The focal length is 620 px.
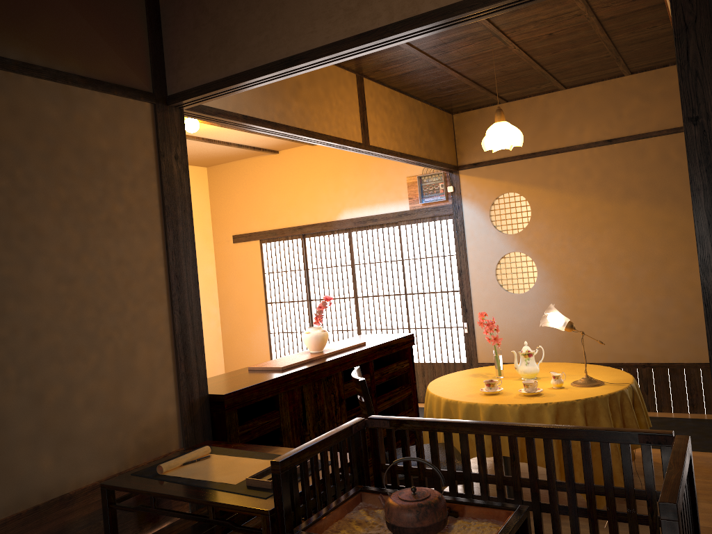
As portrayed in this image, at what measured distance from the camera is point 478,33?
164 inches

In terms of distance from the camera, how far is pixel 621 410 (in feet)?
11.6

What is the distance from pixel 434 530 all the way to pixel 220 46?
7.45 feet

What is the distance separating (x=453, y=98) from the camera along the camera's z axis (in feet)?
19.1

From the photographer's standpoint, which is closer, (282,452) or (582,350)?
(282,452)

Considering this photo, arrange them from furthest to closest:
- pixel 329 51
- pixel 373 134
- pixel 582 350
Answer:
pixel 582 350
pixel 373 134
pixel 329 51

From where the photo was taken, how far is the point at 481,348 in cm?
634

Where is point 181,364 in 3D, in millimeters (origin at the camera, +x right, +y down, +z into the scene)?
(-854, 564, 3011)

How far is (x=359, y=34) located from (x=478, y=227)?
13.4 ft

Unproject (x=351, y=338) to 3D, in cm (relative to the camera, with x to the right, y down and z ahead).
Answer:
(-4, 72, 497)

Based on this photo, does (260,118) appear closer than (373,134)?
Yes

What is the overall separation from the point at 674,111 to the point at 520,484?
14.4ft

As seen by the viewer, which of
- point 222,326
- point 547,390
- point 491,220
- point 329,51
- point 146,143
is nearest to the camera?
point 329,51

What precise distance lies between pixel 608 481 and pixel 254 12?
2.37 m

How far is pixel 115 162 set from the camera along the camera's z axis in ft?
9.23

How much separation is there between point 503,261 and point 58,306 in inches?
235

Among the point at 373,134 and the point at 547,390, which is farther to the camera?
the point at 373,134

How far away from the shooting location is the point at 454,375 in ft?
14.7

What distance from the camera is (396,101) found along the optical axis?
5.34 m

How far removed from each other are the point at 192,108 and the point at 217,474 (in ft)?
6.05

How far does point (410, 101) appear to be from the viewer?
559cm

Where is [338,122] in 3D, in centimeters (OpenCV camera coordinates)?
(-12, -92, 449)

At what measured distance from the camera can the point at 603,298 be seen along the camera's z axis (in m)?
5.72
